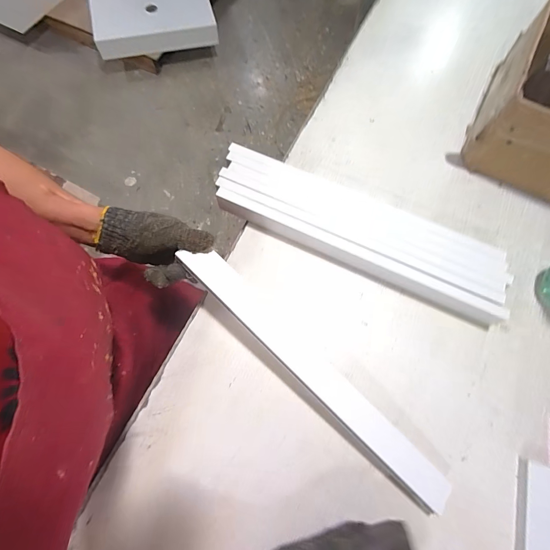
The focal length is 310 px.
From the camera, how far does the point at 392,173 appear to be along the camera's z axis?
0.532 m

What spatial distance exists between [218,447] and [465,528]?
12.13 inches

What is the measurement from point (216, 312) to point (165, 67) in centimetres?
183.9

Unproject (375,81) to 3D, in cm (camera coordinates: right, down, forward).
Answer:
(19.1, -36.8, 58.8)

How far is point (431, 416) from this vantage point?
0.405 metres

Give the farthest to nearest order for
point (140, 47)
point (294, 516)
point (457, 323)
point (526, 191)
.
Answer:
1. point (140, 47)
2. point (526, 191)
3. point (457, 323)
4. point (294, 516)

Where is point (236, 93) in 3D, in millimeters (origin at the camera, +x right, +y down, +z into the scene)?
(-205, -978, 1672)

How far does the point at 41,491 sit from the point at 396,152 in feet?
1.980

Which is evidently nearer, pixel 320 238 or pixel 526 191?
pixel 320 238

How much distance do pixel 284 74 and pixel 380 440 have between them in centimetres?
189.5

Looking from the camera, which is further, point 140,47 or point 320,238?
point 140,47

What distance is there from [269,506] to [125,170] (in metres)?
1.553

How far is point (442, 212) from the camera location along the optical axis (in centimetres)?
51.4

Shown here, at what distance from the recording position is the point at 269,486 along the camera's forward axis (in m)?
0.373

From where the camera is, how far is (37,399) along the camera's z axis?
0.487ft

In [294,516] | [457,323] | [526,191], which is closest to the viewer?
[294,516]

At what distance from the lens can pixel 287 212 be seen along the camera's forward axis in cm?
45.1

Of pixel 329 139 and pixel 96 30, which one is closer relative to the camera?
pixel 329 139

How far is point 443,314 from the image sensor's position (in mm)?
445

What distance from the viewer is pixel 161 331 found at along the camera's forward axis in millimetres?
499

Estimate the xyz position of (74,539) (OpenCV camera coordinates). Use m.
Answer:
(-0.227, 0.299, 0.350)

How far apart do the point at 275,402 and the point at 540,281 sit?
43.0cm

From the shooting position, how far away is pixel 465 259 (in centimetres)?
42.9
